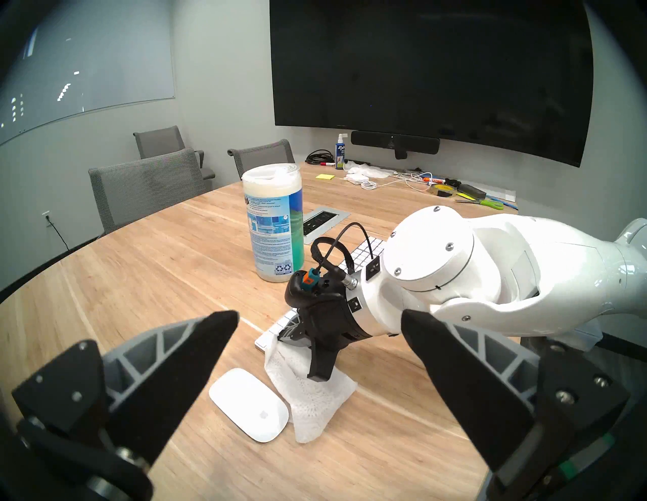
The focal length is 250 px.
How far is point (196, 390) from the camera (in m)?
0.08
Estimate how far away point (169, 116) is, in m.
2.19
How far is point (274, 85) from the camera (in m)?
1.43
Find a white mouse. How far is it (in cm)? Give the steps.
Location: (248, 402)
Opposite edges: (233, 422), (267, 386)
Apparent size = √((267 − 233)² + (422 − 386)²) = 50 px
True size ≈ 5.7 cm
Distance from the camera = focal length × true size / apparent size = 250 × 5.7 / 50 = 28.5 cm
